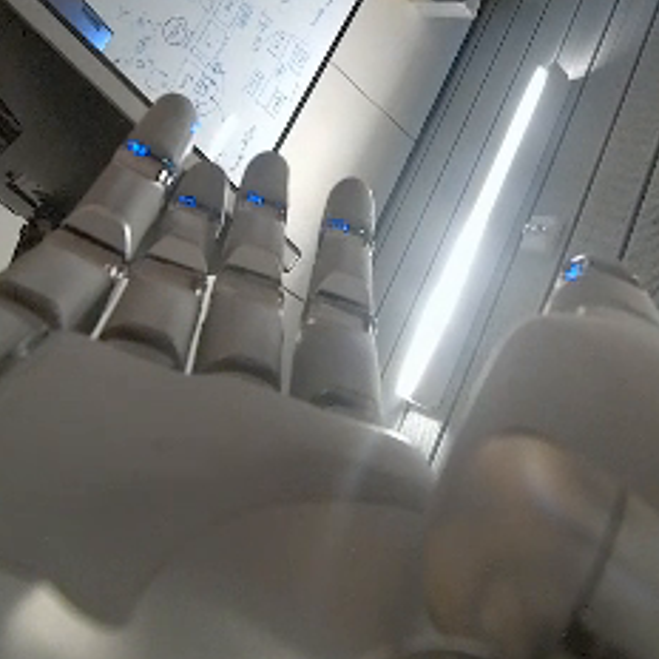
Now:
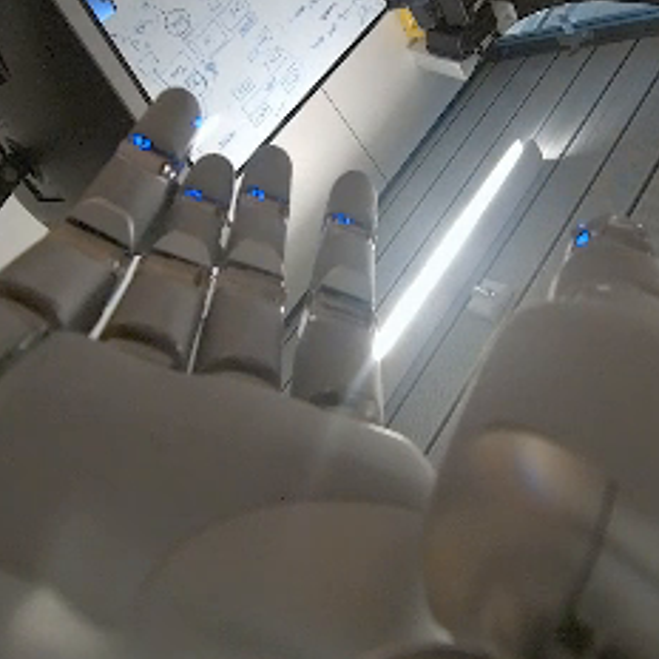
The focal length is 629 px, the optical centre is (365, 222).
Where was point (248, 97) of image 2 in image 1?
[260, 89]
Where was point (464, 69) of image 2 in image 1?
[470, 7]
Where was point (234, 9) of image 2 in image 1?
[228, 4]
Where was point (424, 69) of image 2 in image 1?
[430, 17]
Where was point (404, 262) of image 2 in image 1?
[447, 217]
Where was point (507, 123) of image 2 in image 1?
[524, 51]
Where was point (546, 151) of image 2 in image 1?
[571, 71]
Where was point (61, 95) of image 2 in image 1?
[76, 134]
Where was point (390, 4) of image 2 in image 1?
out of view
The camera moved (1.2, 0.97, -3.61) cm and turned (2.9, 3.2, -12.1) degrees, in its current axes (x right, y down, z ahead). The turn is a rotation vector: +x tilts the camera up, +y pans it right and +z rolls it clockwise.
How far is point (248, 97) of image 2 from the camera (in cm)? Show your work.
In image 1: (260, 89)
Lens distortion: small, but non-square pixels can throw off triangulation
Estimated depth ≈ 229.1 cm
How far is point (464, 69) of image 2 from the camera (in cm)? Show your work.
In image 1: (470, 7)
Lens distortion: small, but non-square pixels can throw off triangulation
Estimated depth ≈ 293.5 cm
